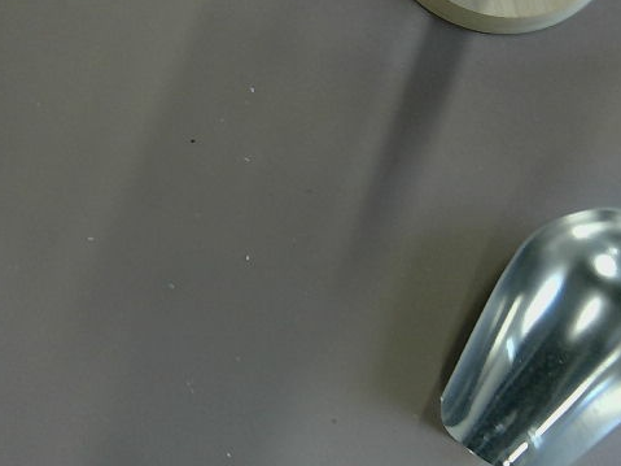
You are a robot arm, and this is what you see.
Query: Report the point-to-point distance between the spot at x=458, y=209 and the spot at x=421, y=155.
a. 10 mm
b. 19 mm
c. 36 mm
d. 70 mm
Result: c
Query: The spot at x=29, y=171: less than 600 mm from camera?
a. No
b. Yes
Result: b
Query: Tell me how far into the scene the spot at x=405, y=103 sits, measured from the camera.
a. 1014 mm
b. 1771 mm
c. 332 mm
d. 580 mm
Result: c
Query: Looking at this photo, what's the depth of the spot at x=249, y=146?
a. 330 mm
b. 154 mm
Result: a
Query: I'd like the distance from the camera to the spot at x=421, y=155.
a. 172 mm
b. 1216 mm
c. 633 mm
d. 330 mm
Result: d
